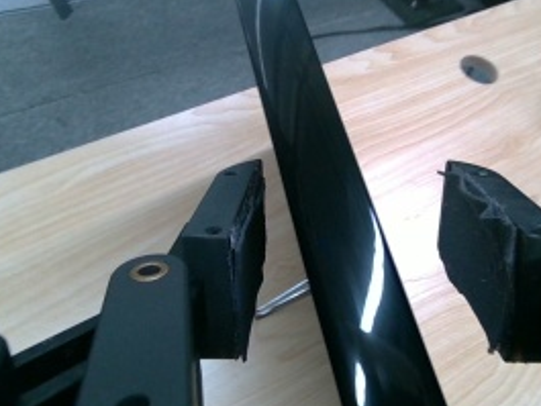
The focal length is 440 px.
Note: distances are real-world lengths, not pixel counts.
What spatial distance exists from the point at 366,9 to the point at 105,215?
57.40 inches

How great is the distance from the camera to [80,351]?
0.069m

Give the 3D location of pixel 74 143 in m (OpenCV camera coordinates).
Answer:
(-0.496, -0.152, 1.172)

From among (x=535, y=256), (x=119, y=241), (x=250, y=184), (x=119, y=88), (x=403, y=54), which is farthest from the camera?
(x=119, y=88)

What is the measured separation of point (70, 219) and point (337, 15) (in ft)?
4.562

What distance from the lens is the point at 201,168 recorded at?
409 millimetres

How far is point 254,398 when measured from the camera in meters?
0.318

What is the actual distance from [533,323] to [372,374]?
0.030 m

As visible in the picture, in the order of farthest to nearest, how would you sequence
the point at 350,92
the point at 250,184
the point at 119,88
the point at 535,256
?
the point at 119,88
the point at 350,92
the point at 250,184
the point at 535,256

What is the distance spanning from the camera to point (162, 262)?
2.91 inches

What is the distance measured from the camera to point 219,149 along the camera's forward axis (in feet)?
1.382

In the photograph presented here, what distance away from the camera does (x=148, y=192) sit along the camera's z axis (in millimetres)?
393

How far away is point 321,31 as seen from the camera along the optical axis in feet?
4.840

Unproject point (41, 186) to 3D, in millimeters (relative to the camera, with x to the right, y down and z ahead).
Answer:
(-190, -14, 388)

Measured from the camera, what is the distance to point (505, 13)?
1.901 ft

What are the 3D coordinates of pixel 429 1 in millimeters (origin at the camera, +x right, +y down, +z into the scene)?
(607, -771, 1613)

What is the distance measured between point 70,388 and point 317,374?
291mm

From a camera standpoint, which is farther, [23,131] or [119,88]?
[119,88]

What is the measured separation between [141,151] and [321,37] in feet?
3.931

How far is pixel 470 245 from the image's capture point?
0.088 meters

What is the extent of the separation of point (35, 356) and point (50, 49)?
4.810ft

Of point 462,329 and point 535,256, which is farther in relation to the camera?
point 462,329

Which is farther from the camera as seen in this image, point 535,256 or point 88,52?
point 88,52
